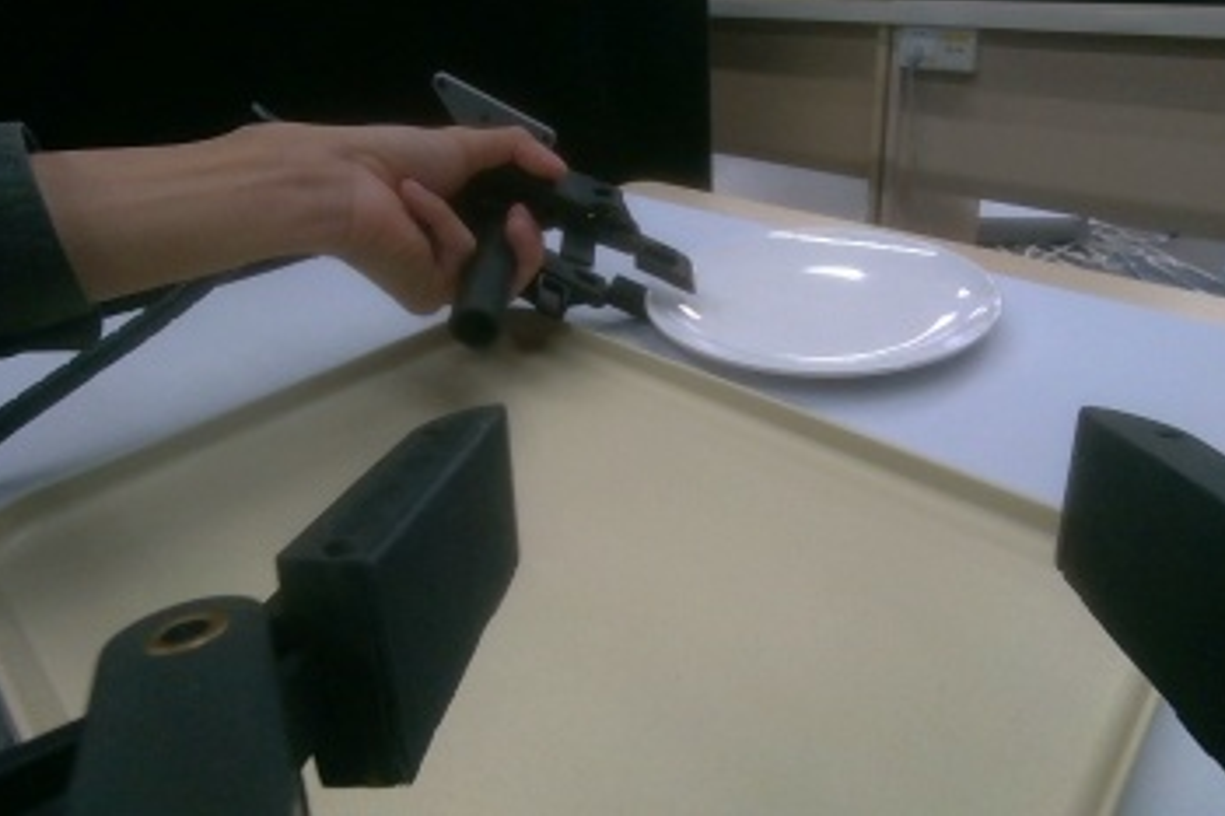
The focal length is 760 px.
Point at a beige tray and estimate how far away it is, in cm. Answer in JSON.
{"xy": [796, 639], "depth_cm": 24.5}
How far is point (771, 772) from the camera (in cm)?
20.7
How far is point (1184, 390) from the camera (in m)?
0.35
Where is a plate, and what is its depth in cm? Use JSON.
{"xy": [827, 299], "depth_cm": 45.4}
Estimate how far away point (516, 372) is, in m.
0.40
